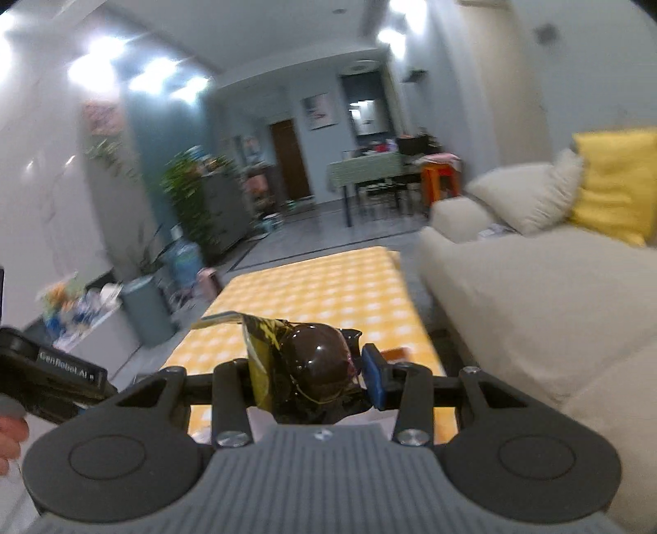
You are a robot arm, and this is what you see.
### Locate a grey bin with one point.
(146, 308)

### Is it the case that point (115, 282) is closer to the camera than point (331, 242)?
Yes

